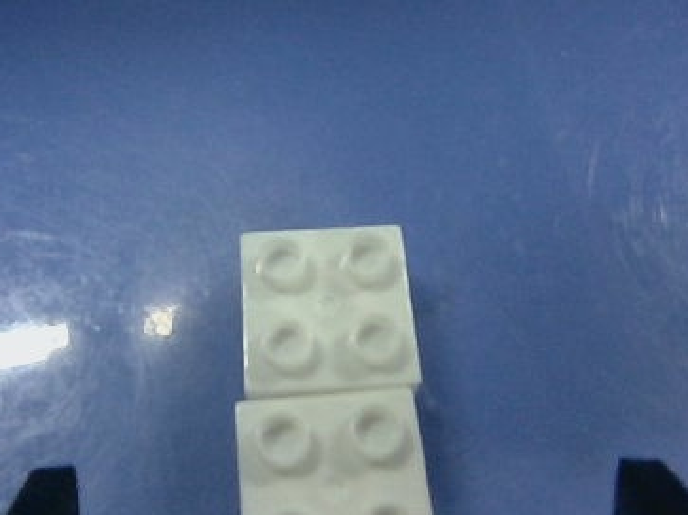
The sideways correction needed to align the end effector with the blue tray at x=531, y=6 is 2.1 inches to the right.
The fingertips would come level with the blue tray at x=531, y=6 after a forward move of 3.1 inches.
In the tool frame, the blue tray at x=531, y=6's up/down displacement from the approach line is 3.6 inches up.
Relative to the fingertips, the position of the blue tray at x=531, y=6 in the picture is higher.
